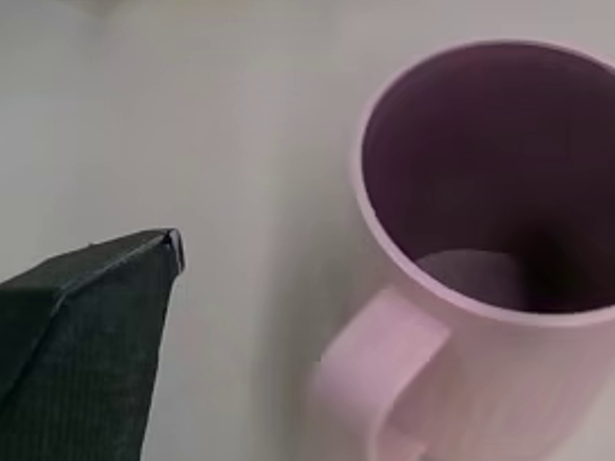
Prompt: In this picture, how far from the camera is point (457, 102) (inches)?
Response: 8.6 in.

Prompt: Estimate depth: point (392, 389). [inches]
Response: 6.8 in.

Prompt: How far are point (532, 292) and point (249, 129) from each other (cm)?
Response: 11.8 cm.

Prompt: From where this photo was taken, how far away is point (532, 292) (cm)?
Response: 26.3 cm.

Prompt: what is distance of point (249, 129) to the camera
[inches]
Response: 12.7 in.

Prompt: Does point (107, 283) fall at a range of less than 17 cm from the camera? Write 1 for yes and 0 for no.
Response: 1

